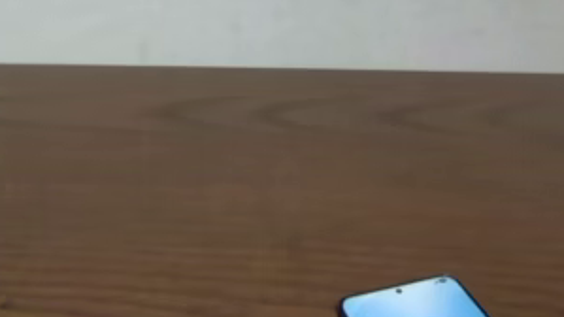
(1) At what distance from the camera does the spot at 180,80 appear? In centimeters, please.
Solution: It's roughly 59.0 cm from the lens.
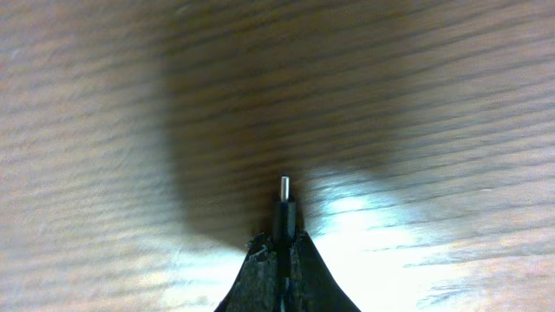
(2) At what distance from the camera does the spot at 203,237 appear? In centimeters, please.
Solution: It's roughly 9.6 cm from the lens.
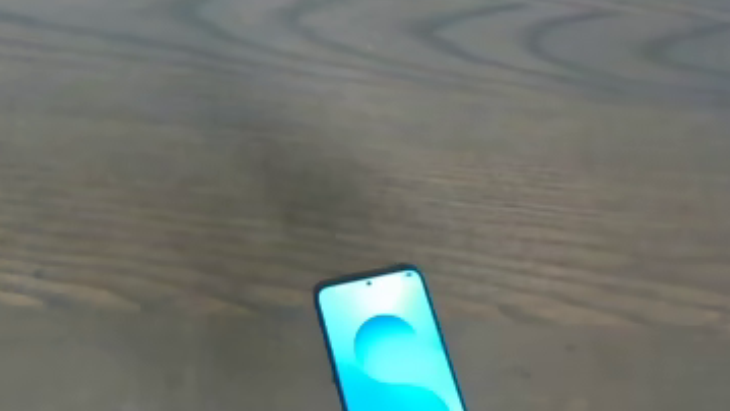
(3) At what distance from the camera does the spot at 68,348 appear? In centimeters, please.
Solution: It's roughly 39.3 cm from the lens.
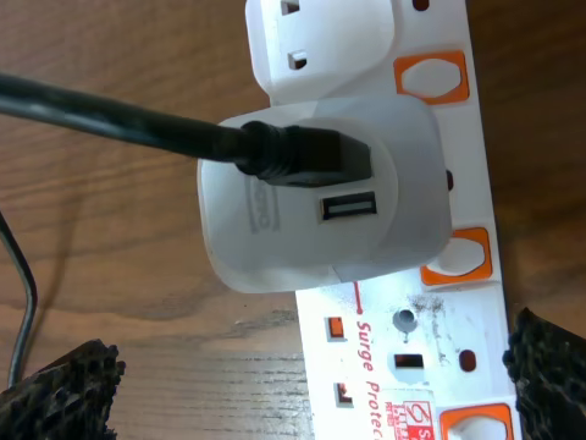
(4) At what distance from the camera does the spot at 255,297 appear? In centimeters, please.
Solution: It's roughly 17.1 cm from the lens.
